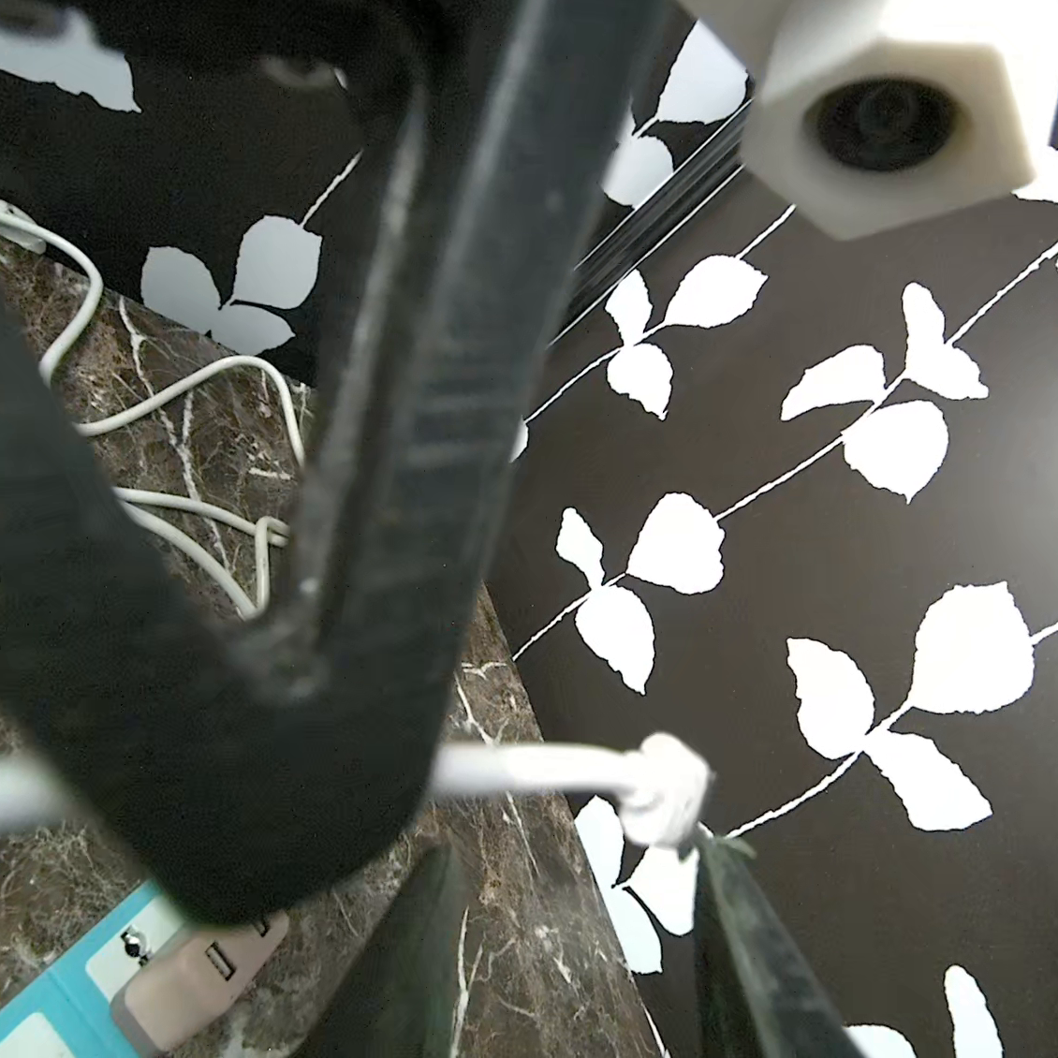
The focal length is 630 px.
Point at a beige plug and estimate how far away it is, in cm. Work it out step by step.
Position in the image: (183, 990)
Opposite edges: (177, 937), (228, 1008)
Size in the image = √((228 - 177)² + (1008 - 937)²) = 87 px
Physical size ≈ 2.8 cm
Depth = focal length · physical size / size in the image = 630 · 2.8 / 87 = 20.3 cm
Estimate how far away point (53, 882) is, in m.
0.255
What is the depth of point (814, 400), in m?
0.579
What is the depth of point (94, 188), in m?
0.467
